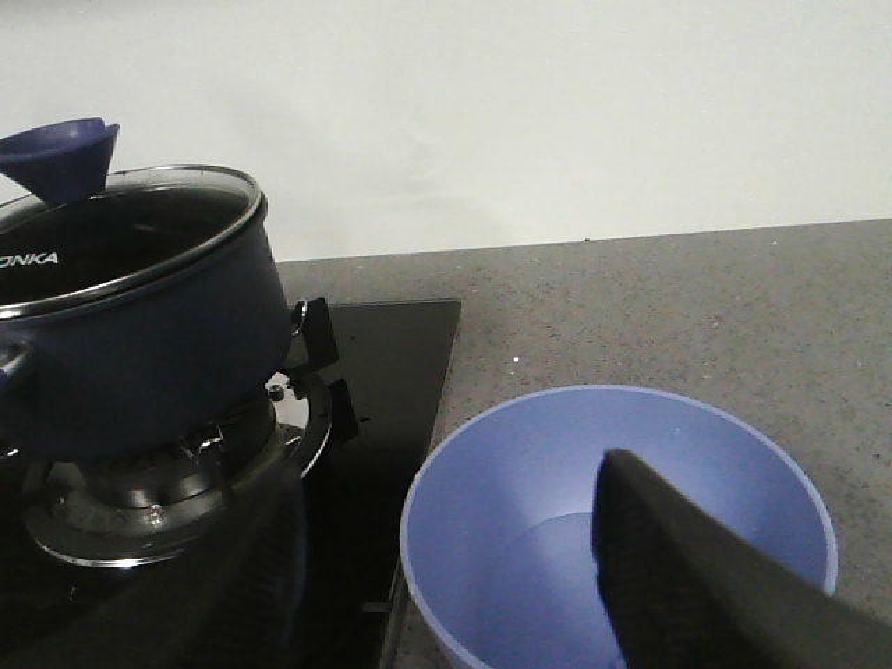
<question>Looking at this frame, should the TCP go left to align with the pot @ (144, 312)? (yes/no)</question>
<answer>yes</answer>
<question>From the gripper's perspective, how far above or below its aim is the lid knob @ (60, 160)? A rough figure will do.</question>
<answer>3 cm up</answer>
<question>To point my fingers straight at the blue bowl @ (499, 570), up or down in my image?</question>
<answer>down</answer>
